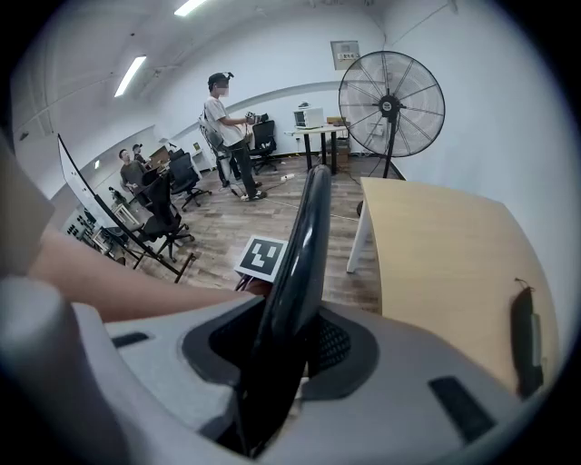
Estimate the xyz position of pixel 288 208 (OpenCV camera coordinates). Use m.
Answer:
(0.069, -0.319, 1.759)

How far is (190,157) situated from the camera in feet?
7.708

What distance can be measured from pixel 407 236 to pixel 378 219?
0.333 ft

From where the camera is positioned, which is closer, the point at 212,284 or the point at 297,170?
the point at 212,284

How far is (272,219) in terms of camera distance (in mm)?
1678

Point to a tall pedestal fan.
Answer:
[391,104]

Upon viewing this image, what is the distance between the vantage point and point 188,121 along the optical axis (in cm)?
267.2

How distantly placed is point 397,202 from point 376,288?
0.806m

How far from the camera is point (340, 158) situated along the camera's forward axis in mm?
2424

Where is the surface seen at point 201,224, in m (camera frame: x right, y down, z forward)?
(-1.255, -0.126, 1.945)

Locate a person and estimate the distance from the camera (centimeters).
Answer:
(228, 126), 137.1 centimeters

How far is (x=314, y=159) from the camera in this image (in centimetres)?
273.2

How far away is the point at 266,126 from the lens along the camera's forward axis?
255.4cm

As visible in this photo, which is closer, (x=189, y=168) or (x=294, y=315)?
(x=294, y=315)

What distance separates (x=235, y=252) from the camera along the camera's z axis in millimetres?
1437

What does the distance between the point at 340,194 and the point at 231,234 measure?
60.58 inches

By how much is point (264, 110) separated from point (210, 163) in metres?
2.363

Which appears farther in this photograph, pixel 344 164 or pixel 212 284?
pixel 344 164

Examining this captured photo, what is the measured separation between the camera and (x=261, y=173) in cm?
275.9
